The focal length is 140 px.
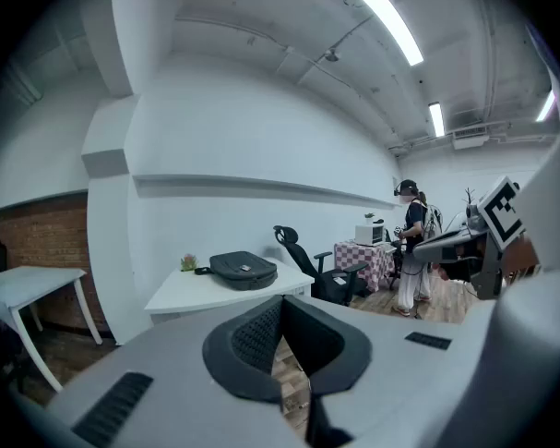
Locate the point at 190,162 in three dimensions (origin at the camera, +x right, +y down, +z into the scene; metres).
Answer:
(-0.702, -0.490, 0.941)

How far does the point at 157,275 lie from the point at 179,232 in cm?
42.5

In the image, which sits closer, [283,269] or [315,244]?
[283,269]

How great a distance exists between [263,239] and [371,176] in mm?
2463

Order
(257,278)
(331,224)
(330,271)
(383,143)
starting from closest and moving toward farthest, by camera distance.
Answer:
(257,278), (330,271), (331,224), (383,143)

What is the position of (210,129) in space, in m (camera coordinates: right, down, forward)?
(-0.597, -0.817, 1.007)

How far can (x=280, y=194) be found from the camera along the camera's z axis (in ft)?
4.984

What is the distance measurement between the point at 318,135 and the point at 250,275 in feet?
6.249

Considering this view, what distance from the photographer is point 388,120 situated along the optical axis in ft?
6.742

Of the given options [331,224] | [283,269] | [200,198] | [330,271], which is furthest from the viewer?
[331,224]

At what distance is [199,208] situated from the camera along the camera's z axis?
1.117 m

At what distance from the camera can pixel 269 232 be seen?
144.4 cm

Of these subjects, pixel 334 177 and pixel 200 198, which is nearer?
pixel 200 198

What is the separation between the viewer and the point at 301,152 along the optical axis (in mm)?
1498

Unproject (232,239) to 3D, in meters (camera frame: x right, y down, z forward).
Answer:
(-0.446, 0.145, 1.251)

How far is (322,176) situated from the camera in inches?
65.15

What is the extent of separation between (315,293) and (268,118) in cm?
179.1

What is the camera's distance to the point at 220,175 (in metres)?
1.063

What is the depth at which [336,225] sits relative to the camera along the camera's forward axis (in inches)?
77.97

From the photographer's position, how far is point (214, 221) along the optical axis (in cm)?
117.9

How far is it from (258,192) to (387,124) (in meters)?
3.040

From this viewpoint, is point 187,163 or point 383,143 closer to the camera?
point 187,163

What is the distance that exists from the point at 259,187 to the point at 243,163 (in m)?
0.311
